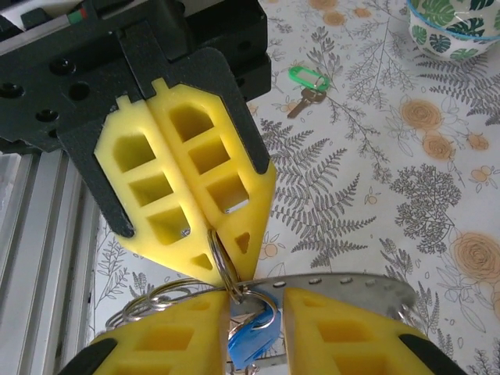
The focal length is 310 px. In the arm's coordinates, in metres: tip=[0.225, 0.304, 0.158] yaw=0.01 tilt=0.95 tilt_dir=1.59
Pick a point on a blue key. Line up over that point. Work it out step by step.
Blue key: at (248, 343)
Going straight down, the gripper lands at: (256, 309)
Gap right in the image ≈ -0.003 m
Gap up in the image ≈ -0.010 m
Image right, in the arm's axes = (cos(yaw), sin(yaw)) = (cos(0.01), sin(0.01)) = (1.000, 0.010)
Image up, in the arm's axes = (-sin(yaw), cos(yaw)) = (-0.010, 1.000)
Move = gap right × image right + gap up × image up = -0.003 × (1.000, 0.010) + (-0.010) × (-0.010, 1.000) = (-0.003, -0.010) m
Target = tip + move = (0.225, 0.304) + (-0.003, -0.010) = (0.222, 0.294) m
Distance to move = √((-0.003)² + (-0.010)²) = 0.010 m
Lined up before moving (within 0.02 m)? 0.010 < 0.02, so yes
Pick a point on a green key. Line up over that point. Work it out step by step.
Green key: at (309, 78)
Going straight down, the gripper lands at: (256, 309)
Gap right in the image ≈ 0.063 m
Gap up in the image ≈ 0.257 m
Image right, in the arm's axes = (cos(yaw), sin(yaw)) = (cos(0.01), sin(0.01)) = (1.000, 0.010)
Image up, in the arm's axes = (-sin(yaw), cos(yaw)) = (-0.010, 1.000)
Move = gap right × image right + gap up × image up = 0.063 × (1.000, 0.010) + 0.257 × (-0.010, 1.000) = (0.060, 0.258) m
Target = tip + move = (0.225, 0.304) + (0.060, 0.258) = (0.285, 0.562) m
Distance to move = √(0.060² + 0.258²) = 0.265 m
Lined up before moving (within 0.02 m)? 0.265 ≥ 0.02, so no
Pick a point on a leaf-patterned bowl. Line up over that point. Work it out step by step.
Leaf-patterned bowl: at (471, 21)
Going straight down, the gripper lands at: (256, 309)
Gap right in the image ≈ 0.253 m
Gap up in the image ≈ 0.320 m
Image right, in the arm's axes = (cos(yaw), sin(yaw)) = (cos(0.01), sin(0.01)) = (1.000, 0.010)
Image up, in the arm's axes = (-sin(yaw), cos(yaw)) = (-0.010, 1.000)
Move = gap right × image right + gap up × image up = 0.253 × (1.000, 0.010) + 0.320 × (-0.010, 1.000) = (0.250, 0.323) m
Target = tip + move = (0.225, 0.304) + (0.250, 0.323) = (0.475, 0.627) m
Distance to move = √(0.250² + 0.323²) = 0.408 m
Lined up before moving (within 0.02 m)? 0.408 ≥ 0.02, so no
